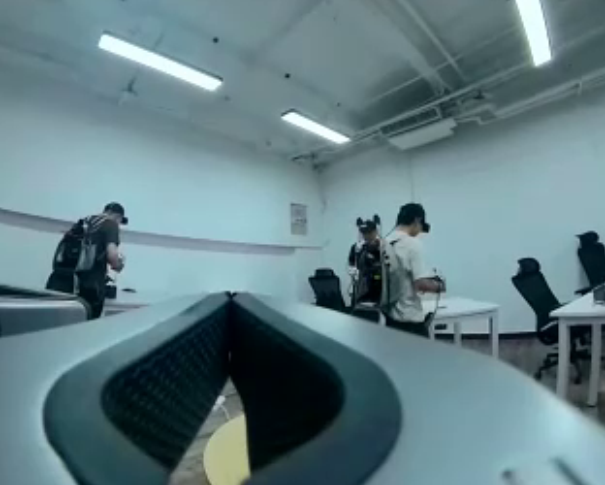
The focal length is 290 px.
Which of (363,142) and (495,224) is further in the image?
(363,142)

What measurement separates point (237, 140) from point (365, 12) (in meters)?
2.514

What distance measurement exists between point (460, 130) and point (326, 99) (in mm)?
1842

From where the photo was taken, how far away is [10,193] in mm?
1982

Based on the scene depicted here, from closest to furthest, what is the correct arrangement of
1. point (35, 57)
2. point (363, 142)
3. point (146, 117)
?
1. point (35, 57)
2. point (146, 117)
3. point (363, 142)

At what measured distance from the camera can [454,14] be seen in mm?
2289

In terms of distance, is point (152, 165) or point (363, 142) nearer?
point (152, 165)

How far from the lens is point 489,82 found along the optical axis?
2.862 m

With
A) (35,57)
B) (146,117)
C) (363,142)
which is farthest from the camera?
(363,142)

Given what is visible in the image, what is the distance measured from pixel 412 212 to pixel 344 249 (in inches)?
114.66

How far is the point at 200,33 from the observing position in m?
2.144

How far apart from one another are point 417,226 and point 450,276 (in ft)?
7.235

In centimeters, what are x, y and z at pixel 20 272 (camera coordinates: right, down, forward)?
(-266.6, 50.3, 213.9)

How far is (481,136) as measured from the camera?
343.3cm

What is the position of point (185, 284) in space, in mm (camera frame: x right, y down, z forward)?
(-1395, 559, 3479)

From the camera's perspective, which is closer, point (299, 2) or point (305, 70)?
point (299, 2)

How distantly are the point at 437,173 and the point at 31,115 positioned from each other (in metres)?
4.989

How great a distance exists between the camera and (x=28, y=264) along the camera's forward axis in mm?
2190

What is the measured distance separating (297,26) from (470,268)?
341.2 cm

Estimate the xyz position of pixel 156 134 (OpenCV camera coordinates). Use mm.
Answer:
(-1763, -1248, 3075)

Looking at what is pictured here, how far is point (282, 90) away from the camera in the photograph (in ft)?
10.594

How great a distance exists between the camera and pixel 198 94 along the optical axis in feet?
9.975

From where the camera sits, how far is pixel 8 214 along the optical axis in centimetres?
200.6
